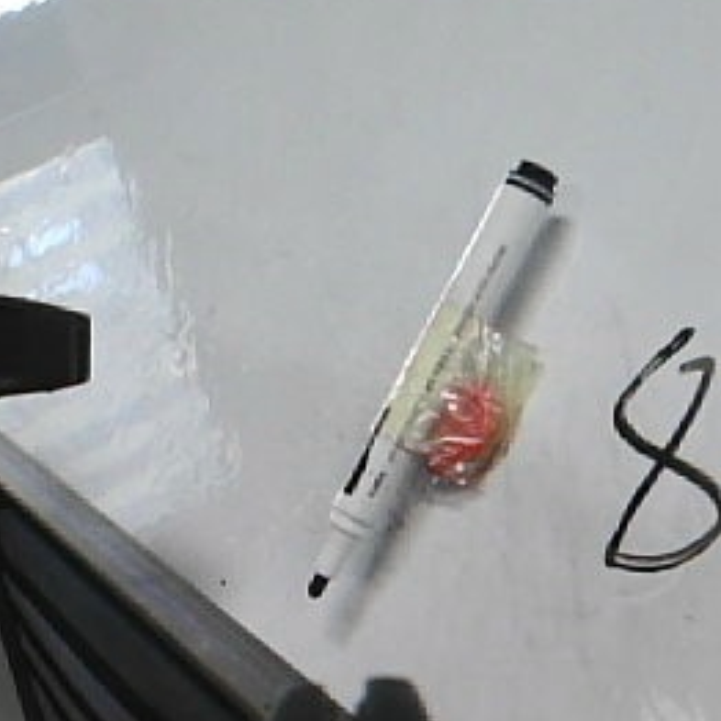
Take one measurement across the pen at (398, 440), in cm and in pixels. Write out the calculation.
Actual size ≈ 14.8 cm
Opposite edges: (319, 594), (540, 166)
Apparent size = √((540 − 319)² + (594 − 166)²) = 482 px
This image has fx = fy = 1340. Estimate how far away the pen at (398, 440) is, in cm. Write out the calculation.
Distance = focal length × actual size ÷ apparent size = 1340 × 14.8 ÷ 482 = 41.1 cm
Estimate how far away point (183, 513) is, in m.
0.51
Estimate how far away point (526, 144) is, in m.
0.42
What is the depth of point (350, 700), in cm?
36.9
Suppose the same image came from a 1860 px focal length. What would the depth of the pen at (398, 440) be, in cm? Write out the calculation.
Distance = focal length × actual size ÷ apparent size = 1860 × 14.8 ÷ 482 = 57.1 cm
